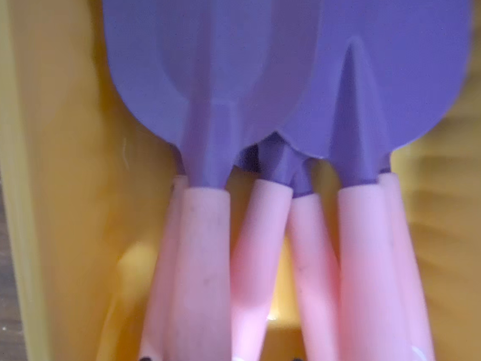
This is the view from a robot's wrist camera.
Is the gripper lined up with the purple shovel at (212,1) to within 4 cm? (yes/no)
No.
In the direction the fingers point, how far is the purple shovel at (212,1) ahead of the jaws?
4.6 cm.
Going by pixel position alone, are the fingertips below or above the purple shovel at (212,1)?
Below.
